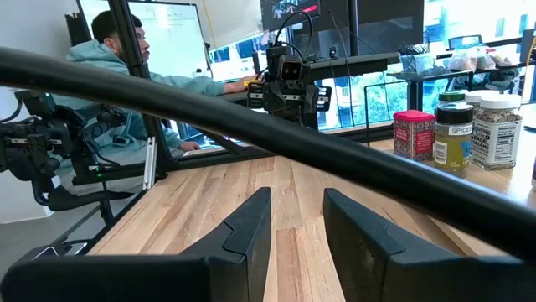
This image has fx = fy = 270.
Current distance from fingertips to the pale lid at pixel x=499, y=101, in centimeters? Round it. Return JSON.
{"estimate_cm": 43}
